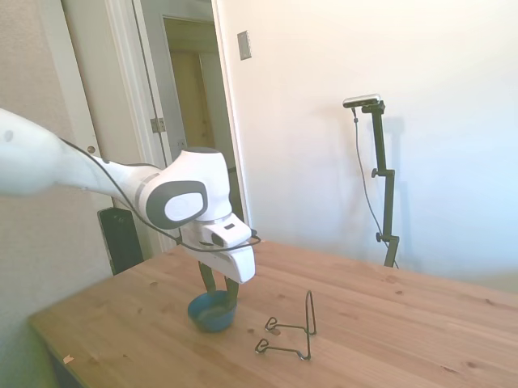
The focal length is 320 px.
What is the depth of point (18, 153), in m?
0.377
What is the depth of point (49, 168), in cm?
41.2
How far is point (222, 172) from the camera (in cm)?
58.7
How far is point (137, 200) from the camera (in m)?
0.552
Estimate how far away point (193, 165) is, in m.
0.559
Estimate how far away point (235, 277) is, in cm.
61.6
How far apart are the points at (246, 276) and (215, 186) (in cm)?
18.0
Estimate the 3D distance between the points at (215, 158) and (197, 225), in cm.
13.6
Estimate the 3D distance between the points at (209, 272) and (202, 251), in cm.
6.0
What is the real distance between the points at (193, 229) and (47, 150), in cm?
29.1
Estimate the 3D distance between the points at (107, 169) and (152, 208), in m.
0.124
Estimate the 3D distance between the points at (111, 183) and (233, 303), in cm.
35.1
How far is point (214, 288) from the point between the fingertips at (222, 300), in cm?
3.4
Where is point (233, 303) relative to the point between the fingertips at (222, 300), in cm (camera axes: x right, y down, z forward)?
2.8, -0.2, -2.8
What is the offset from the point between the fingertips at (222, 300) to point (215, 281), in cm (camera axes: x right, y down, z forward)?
-1.6, -3.8, 1.4
